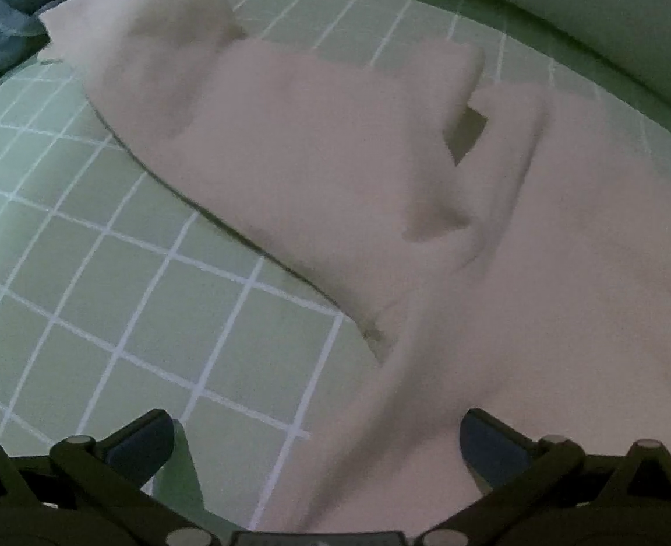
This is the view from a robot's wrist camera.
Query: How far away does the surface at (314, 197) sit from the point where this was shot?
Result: 19.0 centimeters
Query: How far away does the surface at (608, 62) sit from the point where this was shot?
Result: 28.5 centimeters
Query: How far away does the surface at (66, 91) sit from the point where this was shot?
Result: 22.8 centimeters
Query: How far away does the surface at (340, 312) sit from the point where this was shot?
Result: 17.1 centimeters
